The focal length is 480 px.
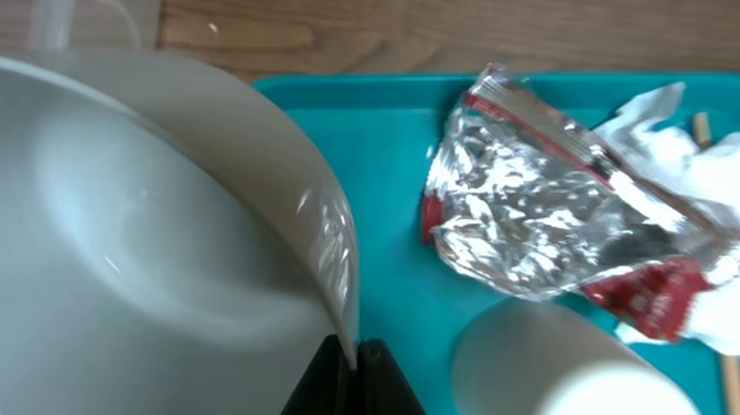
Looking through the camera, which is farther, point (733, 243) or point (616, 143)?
point (616, 143)

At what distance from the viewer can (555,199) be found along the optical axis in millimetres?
190

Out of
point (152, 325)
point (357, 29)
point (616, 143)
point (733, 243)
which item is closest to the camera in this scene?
point (152, 325)

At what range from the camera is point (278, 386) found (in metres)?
0.127

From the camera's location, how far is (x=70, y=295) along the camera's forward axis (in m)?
0.125

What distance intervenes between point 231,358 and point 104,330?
3.5cm

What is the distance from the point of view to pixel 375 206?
0.785 feet

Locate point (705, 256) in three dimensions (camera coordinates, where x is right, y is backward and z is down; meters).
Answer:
(0.126, -0.182, 0.018)

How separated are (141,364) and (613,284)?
0.564ft

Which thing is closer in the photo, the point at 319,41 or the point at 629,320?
the point at 629,320

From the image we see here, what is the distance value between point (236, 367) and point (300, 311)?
0.023m

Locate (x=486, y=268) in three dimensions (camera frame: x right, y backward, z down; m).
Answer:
(0.047, -0.196, 0.025)

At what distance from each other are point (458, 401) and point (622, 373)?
3.61 inches

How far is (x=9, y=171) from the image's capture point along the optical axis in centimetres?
10.8

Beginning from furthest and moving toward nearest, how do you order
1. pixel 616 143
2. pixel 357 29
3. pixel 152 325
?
1. pixel 357 29
2. pixel 616 143
3. pixel 152 325

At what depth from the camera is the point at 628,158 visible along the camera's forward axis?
219 millimetres

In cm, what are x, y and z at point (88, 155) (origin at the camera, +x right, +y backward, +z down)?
(-7.0, -11.5, -1.3)

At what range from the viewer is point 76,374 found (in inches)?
4.76

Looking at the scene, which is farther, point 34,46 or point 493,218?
point 493,218

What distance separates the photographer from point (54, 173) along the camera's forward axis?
0.115 metres

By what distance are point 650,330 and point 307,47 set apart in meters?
0.201

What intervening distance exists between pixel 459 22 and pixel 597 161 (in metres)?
0.110

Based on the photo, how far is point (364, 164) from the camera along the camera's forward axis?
9.45 inches
